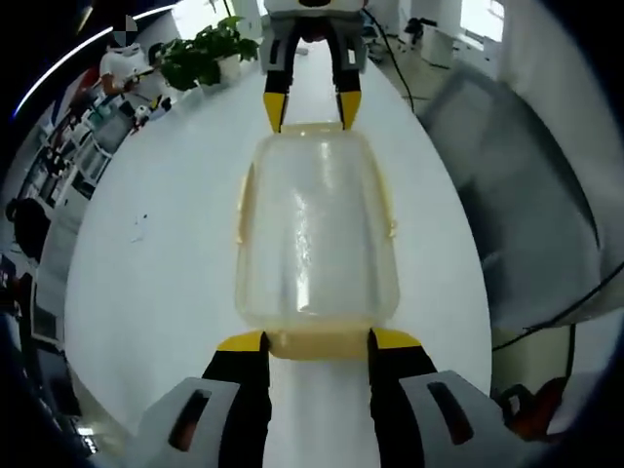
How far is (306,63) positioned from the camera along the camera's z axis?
1.817 ft

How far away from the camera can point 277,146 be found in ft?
0.657

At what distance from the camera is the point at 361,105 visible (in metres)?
0.389

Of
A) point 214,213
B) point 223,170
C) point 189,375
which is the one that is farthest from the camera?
point 223,170

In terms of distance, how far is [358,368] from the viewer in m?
0.195

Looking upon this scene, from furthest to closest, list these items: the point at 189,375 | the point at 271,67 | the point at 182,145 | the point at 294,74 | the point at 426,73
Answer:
the point at 426,73, the point at 294,74, the point at 182,145, the point at 189,375, the point at 271,67

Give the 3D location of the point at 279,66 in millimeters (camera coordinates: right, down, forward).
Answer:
(-35, -157, 144)

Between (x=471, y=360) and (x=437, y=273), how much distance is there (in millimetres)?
133

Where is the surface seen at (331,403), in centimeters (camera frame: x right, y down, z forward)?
(1.7, 19.3, 17.9)

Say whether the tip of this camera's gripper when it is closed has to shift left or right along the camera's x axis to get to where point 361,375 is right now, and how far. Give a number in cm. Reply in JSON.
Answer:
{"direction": "right", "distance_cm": 5.2}

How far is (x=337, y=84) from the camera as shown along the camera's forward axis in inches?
6.30

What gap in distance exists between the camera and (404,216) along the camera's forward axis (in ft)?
0.872

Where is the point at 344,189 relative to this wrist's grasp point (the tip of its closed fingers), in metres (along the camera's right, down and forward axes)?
(0.029, -0.094, 0.072)

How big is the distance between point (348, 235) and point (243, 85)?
2.202ft

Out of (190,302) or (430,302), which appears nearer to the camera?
(430,302)

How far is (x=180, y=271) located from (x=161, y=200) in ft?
0.626

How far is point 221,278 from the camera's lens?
10.15 inches

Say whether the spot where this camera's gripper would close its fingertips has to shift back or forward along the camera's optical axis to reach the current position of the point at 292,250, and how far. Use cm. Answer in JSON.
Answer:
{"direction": "forward", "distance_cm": 5.1}

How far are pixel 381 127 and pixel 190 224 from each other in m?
0.393

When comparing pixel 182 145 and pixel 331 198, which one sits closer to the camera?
pixel 331 198

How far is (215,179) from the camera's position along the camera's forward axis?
33.8 cm

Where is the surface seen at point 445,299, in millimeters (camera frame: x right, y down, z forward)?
(159, 81, 212)

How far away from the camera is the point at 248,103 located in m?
0.453

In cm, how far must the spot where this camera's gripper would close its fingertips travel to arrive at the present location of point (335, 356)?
3.2

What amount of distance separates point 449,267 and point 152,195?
0.582m

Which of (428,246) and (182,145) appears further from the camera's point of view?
(182,145)

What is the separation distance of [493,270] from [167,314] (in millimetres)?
503
